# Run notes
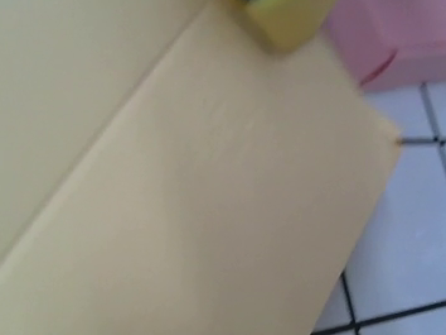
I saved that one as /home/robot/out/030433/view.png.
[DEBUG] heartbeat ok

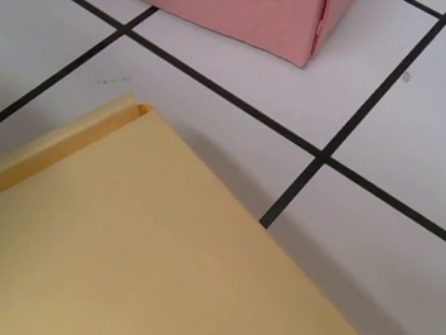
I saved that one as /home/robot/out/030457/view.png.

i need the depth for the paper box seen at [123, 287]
The paper box seen at [123, 287] sits about 110mm away.
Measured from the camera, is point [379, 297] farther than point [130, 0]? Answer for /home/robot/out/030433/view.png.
Yes
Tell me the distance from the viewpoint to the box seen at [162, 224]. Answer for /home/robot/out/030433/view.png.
It's about 137mm away.
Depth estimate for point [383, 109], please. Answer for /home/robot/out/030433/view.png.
I'd estimate 303mm.
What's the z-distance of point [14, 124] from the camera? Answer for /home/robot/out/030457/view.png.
Estimated at 188mm.
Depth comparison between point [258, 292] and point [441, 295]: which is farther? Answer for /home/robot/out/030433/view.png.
Point [441, 295] is more distant.
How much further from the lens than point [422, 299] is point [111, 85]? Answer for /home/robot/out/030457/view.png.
That's about 51mm.
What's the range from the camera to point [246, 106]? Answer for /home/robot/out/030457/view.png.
I'd say 193mm.
